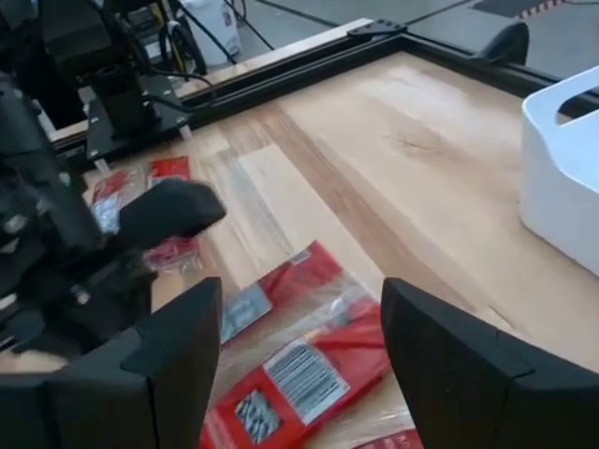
If the red packet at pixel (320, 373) were picked up and set down at the white basket at pixel (592, 156), it would have traveled across the image to the right.
The vertical direction in the image that takes the gripper away from the red packet is up.
Looking at the image, the white basket at pixel (592, 156) is positioned relative to the red packet in this vertical direction: up.
